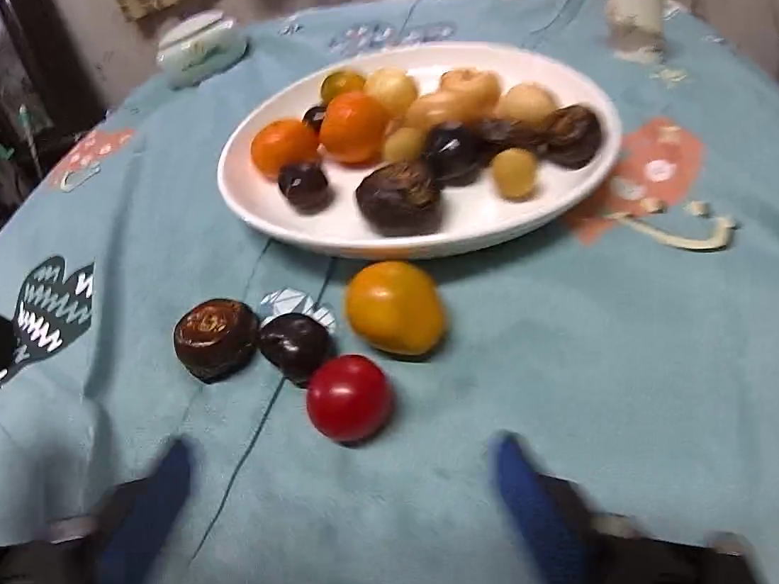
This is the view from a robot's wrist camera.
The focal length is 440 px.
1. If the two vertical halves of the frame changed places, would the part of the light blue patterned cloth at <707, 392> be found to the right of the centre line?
No.
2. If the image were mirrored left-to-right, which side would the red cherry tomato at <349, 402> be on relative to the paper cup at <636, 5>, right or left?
Right.
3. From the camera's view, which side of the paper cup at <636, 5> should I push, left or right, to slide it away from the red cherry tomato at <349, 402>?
Left.
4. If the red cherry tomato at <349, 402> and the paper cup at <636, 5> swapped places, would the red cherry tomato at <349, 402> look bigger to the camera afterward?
No.
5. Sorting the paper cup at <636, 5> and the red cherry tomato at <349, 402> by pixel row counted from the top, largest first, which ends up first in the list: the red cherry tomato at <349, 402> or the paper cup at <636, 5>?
The red cherry tomato.
